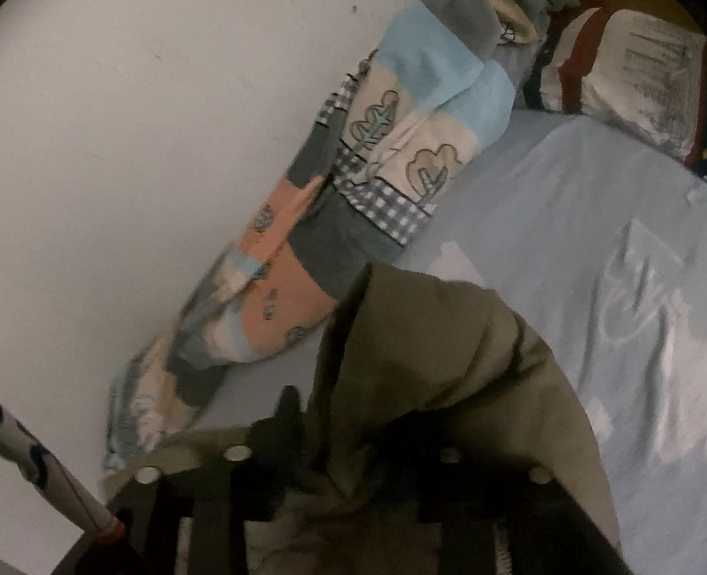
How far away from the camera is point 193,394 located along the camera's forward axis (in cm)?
57.8

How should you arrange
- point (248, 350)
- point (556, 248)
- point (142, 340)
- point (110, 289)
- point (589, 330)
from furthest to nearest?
point (142, 340) → point (110, 289) → point (248, 350) → point (556, 248) → point (589, 330)

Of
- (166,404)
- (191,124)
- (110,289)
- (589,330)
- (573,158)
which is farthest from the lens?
(110,289)

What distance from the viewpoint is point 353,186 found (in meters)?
0.45

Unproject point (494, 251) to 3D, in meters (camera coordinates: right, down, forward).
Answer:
(0.165, -0.044, 0.332)

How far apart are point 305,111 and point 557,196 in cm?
71.3

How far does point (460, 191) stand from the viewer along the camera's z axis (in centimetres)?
42.3

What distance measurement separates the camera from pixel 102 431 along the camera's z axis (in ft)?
2.52

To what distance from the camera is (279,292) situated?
475 millimetres

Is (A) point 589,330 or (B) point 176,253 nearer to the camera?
(A) point 589,330

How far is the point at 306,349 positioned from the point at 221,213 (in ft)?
2.03

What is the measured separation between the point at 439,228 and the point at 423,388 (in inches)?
14.13

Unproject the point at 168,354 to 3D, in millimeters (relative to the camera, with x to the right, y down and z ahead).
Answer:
(-412, 142, 581)

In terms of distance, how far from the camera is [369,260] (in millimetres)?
426

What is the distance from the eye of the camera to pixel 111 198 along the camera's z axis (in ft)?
2.39

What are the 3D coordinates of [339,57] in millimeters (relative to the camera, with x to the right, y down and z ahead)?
(-31, -649, 685)

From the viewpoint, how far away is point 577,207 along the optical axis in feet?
0.89

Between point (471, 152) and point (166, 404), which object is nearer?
point (471, 152)

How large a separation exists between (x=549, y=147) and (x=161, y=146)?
93.5cm

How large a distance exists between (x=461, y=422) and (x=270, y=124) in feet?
2.90

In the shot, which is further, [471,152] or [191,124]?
[191,124]

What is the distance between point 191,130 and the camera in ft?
2.32

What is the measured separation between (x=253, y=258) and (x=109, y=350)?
1067 millimetres
